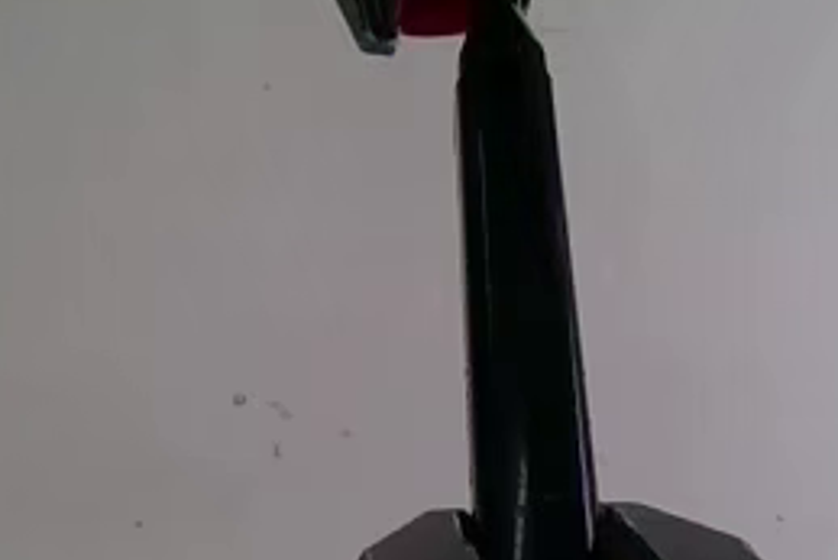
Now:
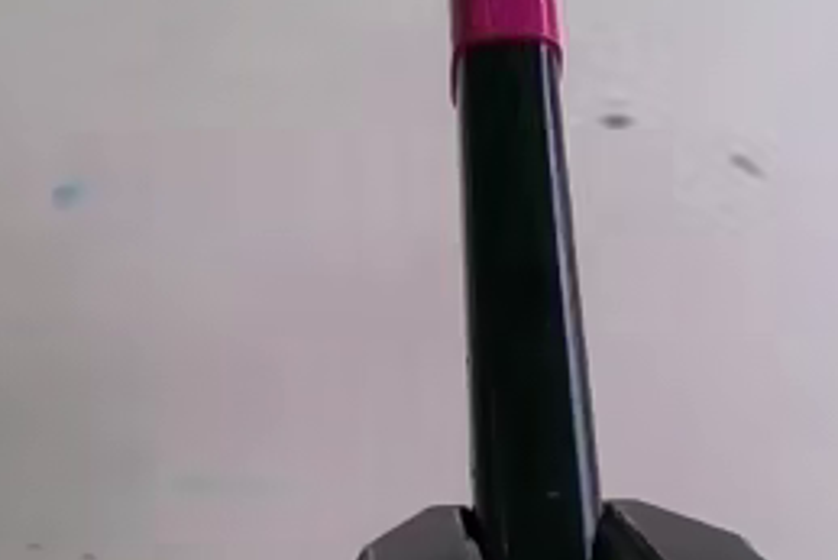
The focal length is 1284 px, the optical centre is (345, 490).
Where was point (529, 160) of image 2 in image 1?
on the gripper
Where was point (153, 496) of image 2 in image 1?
out of view
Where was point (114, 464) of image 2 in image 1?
out of view
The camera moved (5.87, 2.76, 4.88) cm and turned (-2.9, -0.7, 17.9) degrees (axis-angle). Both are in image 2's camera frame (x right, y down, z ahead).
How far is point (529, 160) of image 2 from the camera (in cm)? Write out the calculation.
Match in image 1: it moves with the camera, so can't triangulate
Depth ≈ 9.8 cm
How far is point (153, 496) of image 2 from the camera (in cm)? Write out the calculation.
Match in image 1: out of view, so can't triangulate
Depth ≈ 15.4 cm
